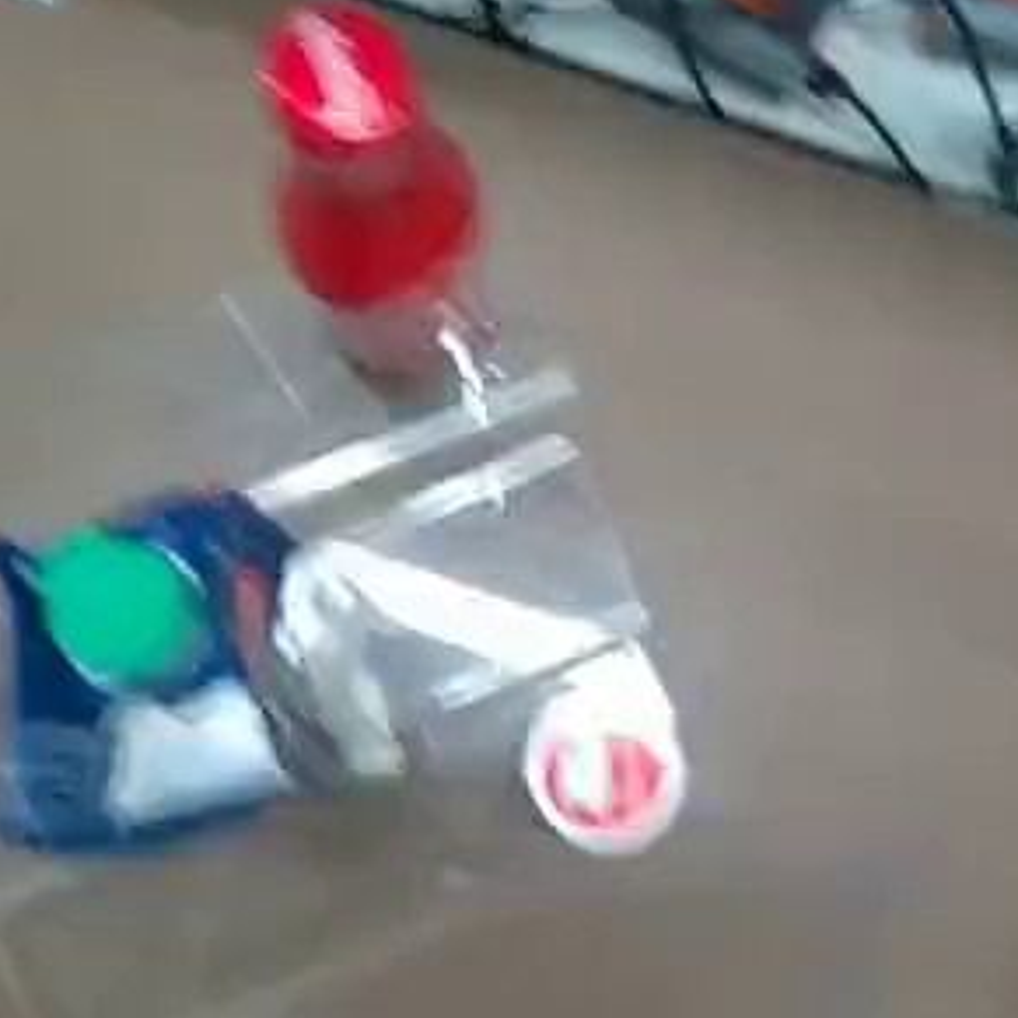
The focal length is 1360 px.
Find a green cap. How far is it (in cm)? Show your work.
Position in the image: (127, 620)
Endpoints: (106, 533), (141, 683)
Size in the image = √((141 − 106)² + (683 − 533)²) = 154 px
Real size ≈ 3.6 cm
Depth = focal length × real size / size in the image = 1360 × 3.6 / 154 = 31.8 cm
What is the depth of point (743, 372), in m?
0.61
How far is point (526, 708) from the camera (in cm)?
59.3
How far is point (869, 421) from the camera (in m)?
0.62
